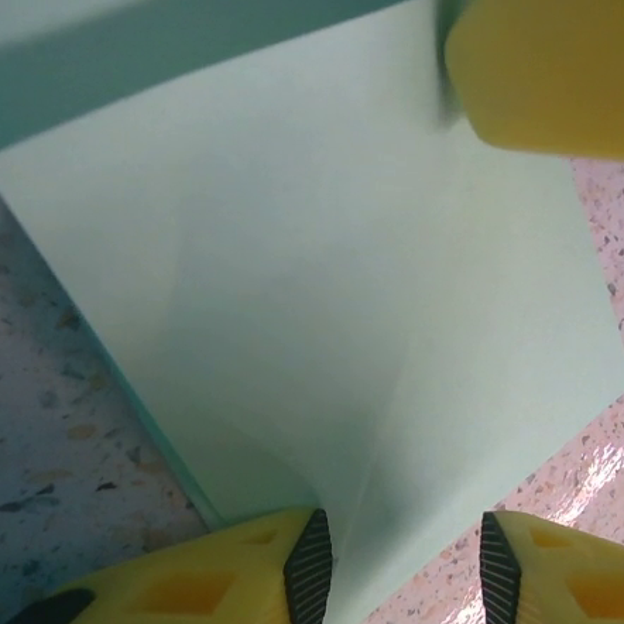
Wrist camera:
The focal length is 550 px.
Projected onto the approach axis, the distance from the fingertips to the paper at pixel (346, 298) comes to 0.7 inches.
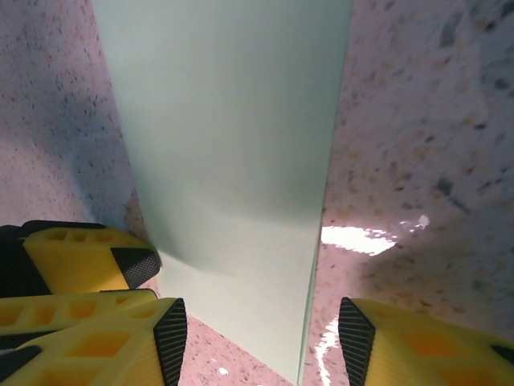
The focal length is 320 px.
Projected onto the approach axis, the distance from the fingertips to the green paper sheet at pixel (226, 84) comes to 1.4 inches.
